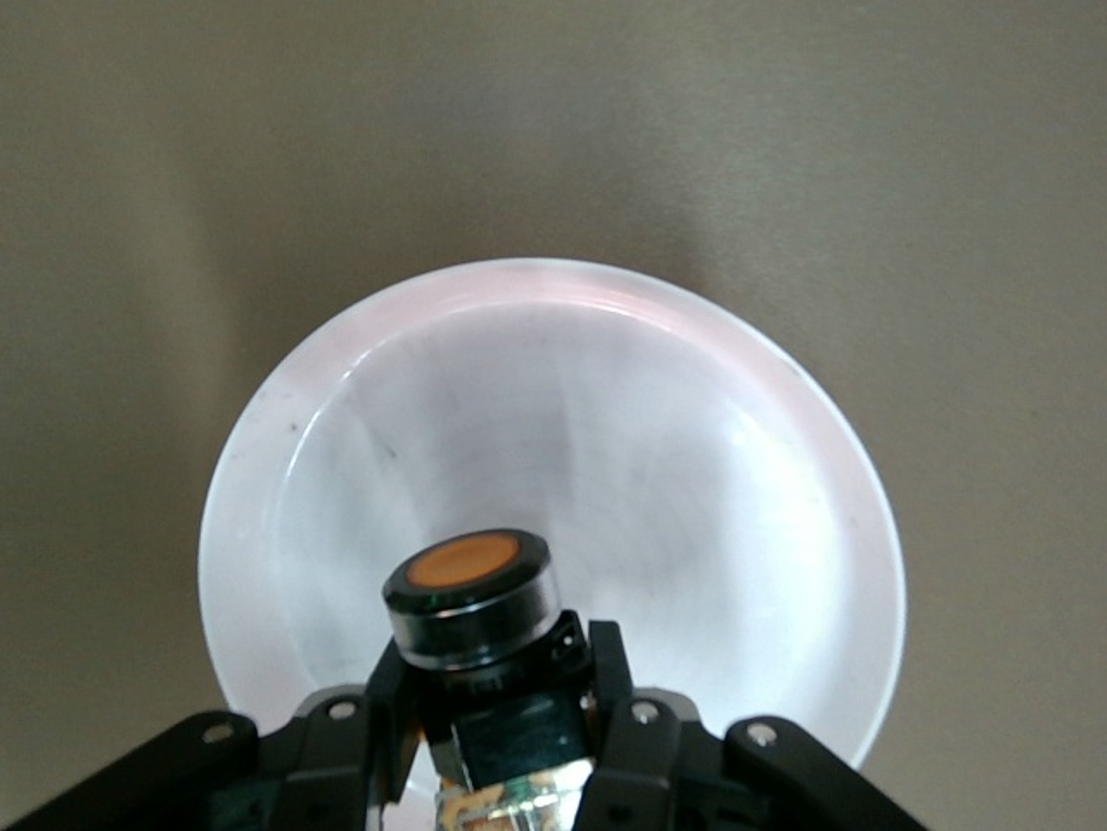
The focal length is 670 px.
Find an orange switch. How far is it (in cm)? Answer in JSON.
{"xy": [473, 596], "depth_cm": 12.7}
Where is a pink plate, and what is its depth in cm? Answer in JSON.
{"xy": [760, 520], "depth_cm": 17.6}
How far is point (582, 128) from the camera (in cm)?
16.6
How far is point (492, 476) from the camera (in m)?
0.181
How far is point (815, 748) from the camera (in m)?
0.106
